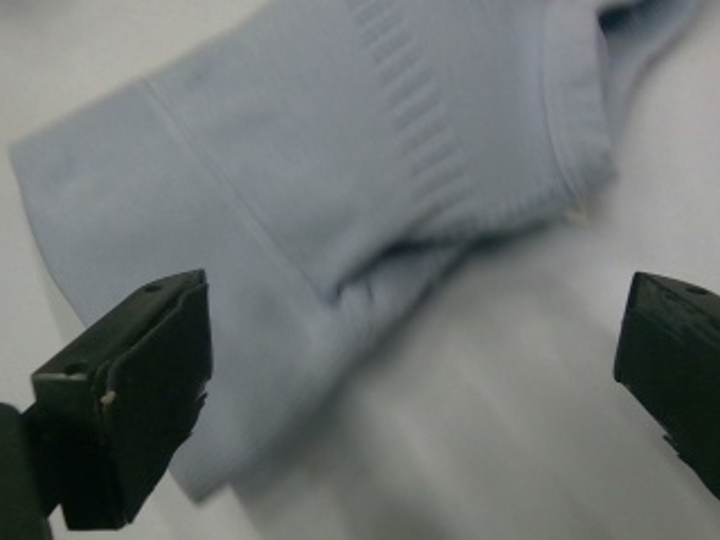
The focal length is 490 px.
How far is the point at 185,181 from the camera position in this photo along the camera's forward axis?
0.171m

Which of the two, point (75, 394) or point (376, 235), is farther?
point (376, 235)

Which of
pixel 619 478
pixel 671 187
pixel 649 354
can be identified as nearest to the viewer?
pixel 649 354

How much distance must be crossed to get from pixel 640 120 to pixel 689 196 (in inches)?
1.65

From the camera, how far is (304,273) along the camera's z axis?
6.00 inches

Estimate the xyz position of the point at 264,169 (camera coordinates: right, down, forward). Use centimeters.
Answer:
(-3.3, -3.5, 16.9)

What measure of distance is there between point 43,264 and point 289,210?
0.318 ft

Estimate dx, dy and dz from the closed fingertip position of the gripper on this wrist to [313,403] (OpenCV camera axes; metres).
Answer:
(-0.023, 0.032, 0.026)

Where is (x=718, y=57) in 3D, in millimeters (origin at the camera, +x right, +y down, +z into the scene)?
(157, -93, 211)

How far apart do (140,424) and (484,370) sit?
98mm

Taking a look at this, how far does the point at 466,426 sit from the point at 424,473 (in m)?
0.017

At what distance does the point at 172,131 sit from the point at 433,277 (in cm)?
11.0

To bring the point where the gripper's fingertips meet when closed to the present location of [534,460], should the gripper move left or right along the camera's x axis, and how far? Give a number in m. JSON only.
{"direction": "right", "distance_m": 0.035}

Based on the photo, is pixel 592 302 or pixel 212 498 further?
pixel 592 302

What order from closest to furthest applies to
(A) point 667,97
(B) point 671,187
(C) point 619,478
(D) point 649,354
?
(D) point 649,354, (C) point 619,478, (B) point 671,187, (A) point 667,97

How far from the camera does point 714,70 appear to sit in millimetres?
206

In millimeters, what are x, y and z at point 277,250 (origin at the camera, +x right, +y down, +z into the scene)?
(-26, -6, 156)

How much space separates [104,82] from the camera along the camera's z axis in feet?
0.816

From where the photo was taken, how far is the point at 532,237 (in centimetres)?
16.6

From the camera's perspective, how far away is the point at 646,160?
7.12 inches

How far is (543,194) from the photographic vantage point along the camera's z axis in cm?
15.0

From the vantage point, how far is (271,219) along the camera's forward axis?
161 millimetres

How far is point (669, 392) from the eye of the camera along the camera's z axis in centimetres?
8.0

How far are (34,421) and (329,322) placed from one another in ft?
0.293

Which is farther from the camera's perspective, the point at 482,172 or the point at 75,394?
the point at 482,172

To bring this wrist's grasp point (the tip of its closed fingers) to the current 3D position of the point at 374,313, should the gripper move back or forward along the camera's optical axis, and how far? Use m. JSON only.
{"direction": "forward", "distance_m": 0.036}

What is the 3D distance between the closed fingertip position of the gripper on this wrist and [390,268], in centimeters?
4.3
